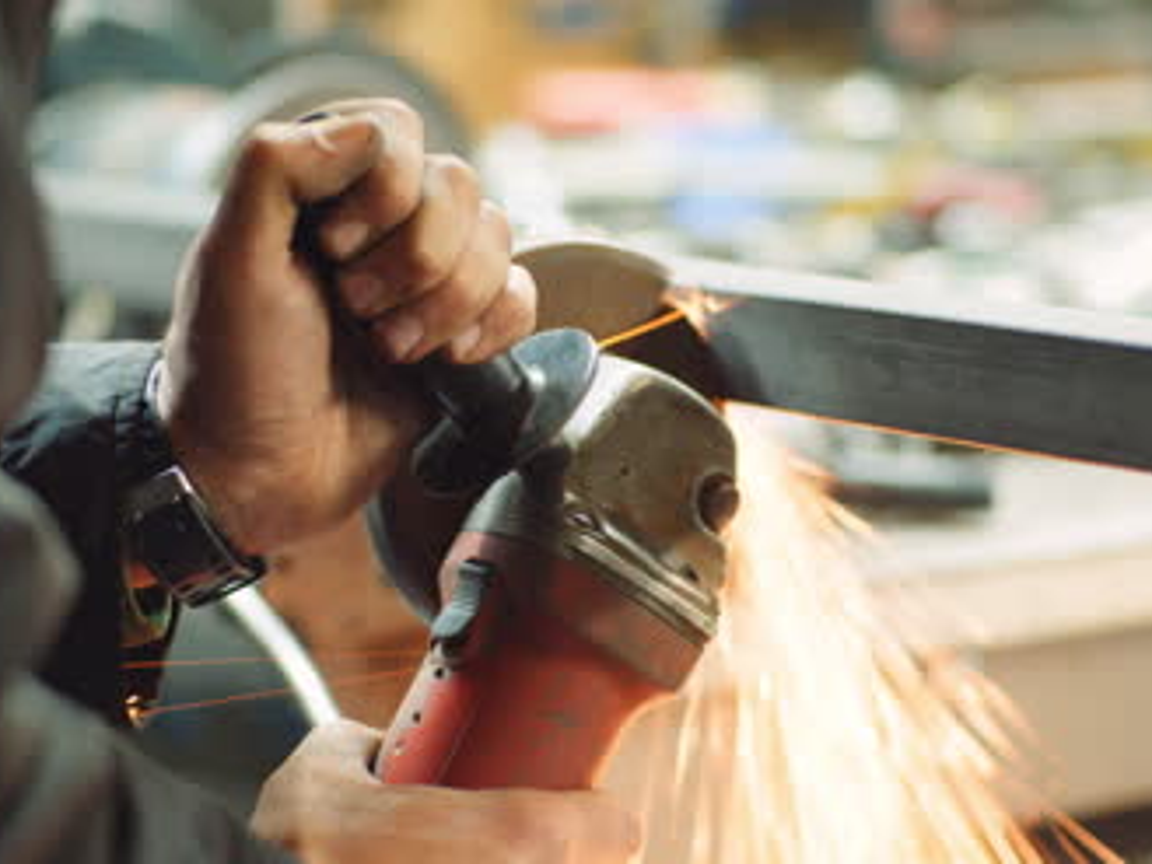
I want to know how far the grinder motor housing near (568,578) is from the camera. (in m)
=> Close to 0.586 m.
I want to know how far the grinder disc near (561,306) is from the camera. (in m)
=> Close to 0.649 m.
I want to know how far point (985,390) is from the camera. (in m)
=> Close to 0.575 m.
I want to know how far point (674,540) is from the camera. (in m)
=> Close to 0.600 m.
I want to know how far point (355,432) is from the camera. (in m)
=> Close to 0.642 m.
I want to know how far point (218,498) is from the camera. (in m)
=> Close to 0.645 m.
